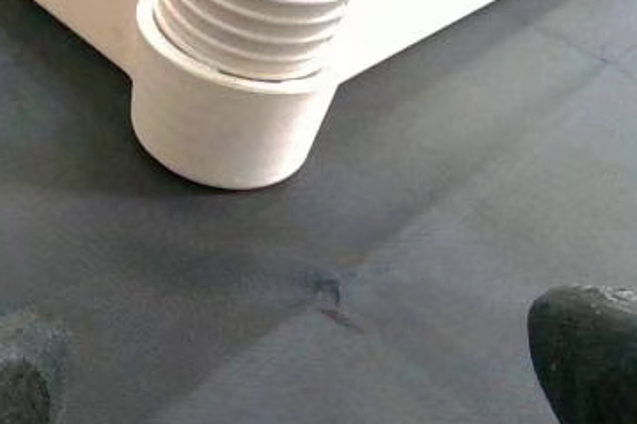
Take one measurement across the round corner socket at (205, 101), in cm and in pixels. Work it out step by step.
True span ≈ 5.6 cm
Endpoints: (130, 68), (309, 147)
Apparent span = √((309 − 130)² + (147 − 68)²) = 196 px
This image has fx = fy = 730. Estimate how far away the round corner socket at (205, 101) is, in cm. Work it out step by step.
Distance = focal length × true span / apparent span = 730 × 5.6 / 196 = 20.9 cm
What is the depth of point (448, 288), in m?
0.22
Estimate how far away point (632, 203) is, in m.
0.28
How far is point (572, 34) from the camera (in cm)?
35.9
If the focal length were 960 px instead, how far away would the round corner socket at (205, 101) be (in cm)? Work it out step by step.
Distance = focal length × true span / apparent span = 960 × 5.6 / 196 = 27.4 cm
